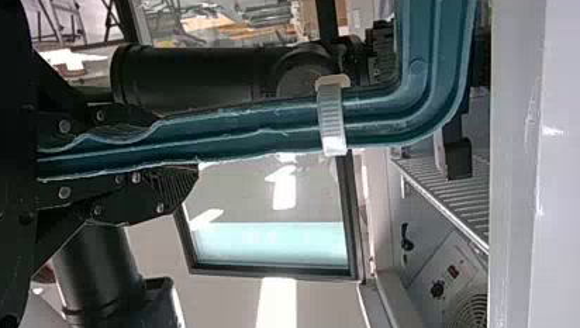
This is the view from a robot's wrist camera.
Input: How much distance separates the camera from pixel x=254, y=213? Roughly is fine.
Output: That's 35 in.
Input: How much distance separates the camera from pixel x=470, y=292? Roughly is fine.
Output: That's 24 in.
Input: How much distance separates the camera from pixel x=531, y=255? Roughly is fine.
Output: That's 7 in.
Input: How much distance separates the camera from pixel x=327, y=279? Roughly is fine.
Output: That's 33 in.
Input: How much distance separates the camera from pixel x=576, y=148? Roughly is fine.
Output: That's 7 in.
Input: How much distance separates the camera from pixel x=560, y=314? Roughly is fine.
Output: That's 8 in.
